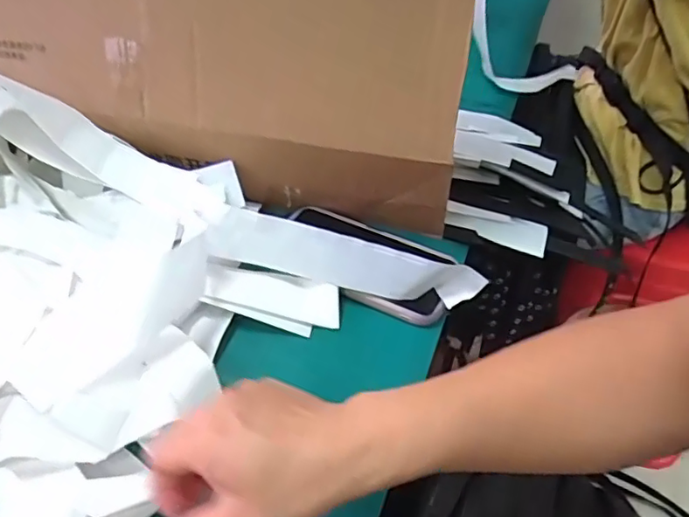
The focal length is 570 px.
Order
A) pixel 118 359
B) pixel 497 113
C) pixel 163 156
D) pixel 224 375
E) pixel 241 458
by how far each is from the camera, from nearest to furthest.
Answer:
1. pixel 241 458
2. pixel 118 359
3. pixel 224 375
4. pixel 163 156
5. pixel 497 113

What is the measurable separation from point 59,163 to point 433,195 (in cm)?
34.5

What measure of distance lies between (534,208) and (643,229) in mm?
350

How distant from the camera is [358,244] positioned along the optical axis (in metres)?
0.468

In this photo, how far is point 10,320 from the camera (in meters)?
0.399

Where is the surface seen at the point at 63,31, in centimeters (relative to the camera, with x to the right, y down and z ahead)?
(-25.0, -20.2, 50.6)

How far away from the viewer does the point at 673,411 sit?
30.4cm

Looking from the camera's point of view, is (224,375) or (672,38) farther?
(672,38)

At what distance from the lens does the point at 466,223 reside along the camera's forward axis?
57.0 cm

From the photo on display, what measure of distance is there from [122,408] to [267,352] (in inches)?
4.76

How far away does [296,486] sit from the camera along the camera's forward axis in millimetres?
279

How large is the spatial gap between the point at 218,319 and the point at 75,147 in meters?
0.209

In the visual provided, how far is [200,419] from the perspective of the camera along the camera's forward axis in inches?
11.56

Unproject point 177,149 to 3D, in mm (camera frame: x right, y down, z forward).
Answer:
(-161, -105, 551)

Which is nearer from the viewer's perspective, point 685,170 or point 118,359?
point 118,359

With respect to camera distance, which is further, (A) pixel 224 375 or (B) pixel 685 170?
(B) pixel 685 170

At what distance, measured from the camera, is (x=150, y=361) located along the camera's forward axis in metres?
0.401

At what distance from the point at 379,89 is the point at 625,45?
47.2 cm

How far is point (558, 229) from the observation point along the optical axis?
0.599 metres

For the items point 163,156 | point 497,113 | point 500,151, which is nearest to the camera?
point 163,156

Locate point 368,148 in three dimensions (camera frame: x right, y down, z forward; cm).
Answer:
(2.1, -9.4, 48.7)

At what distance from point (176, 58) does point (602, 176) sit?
2.045ft

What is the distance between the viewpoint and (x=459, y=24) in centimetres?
44.9
